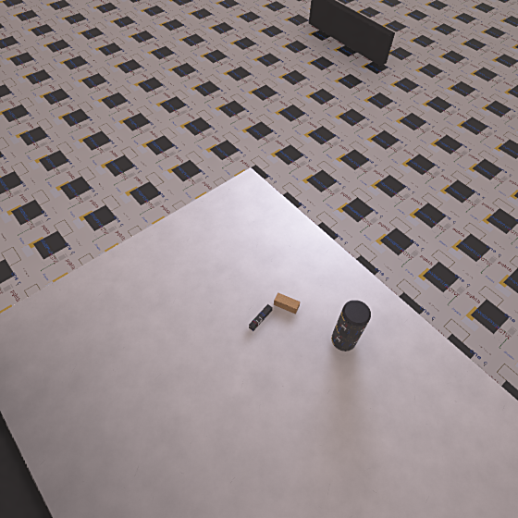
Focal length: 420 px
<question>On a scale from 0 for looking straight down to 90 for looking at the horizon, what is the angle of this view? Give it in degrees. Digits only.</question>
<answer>33</answer>
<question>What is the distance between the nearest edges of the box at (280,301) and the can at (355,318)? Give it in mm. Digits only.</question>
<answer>88</answer>
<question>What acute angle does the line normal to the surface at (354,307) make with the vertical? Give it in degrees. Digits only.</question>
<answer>0</answer>
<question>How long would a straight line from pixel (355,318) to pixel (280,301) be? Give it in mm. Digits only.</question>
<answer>192</answer>
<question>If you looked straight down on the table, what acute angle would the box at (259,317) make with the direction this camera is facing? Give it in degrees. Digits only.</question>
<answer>38</answer>
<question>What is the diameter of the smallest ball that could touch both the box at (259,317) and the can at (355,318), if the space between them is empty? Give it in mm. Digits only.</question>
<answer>137</answer>
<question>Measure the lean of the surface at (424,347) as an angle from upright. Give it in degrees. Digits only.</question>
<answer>90</answer>
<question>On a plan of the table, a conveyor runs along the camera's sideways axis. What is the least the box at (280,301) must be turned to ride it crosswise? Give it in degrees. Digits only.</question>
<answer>67</answer>
